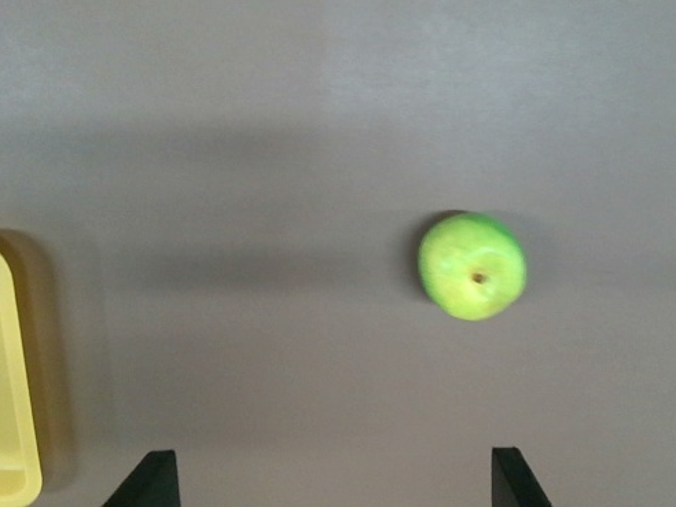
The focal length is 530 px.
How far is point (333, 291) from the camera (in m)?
0.464
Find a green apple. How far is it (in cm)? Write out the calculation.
Location: (471, 261)
Opposite edges: (441, 221), (501, 310)
Size in the image = sqrt((501 - 441)^2 + (310 - 221)^2) = 107 px
Actual size ≈ 8.2 cm
Depth = focal length * actual size / size in the image = 530 * 8.2 / 107 = 40.6 cm
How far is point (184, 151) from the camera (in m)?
0.427
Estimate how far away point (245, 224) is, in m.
0.445
